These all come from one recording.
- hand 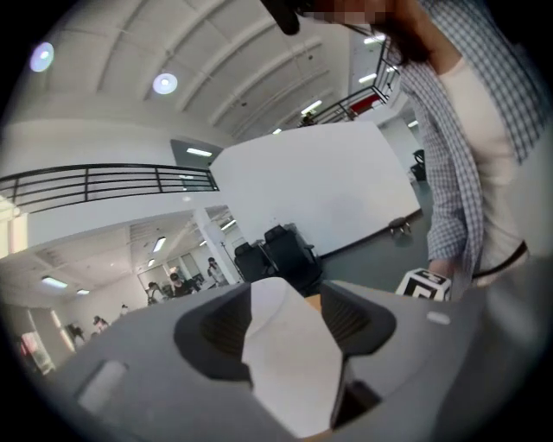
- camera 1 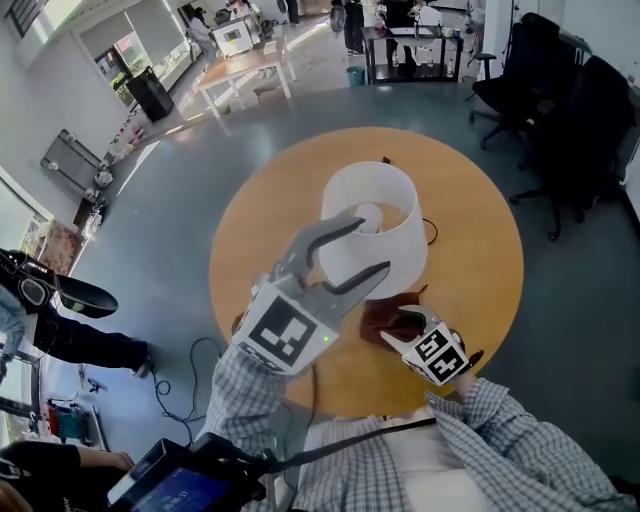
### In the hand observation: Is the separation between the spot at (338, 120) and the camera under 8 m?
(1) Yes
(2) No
1

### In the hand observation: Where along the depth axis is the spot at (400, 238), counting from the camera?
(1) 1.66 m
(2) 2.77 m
1

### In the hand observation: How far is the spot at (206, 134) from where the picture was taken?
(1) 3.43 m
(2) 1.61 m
1

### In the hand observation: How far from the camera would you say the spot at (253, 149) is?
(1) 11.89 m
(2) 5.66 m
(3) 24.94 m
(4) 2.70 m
4

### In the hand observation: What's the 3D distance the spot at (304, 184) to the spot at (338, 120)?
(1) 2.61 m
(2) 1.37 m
1

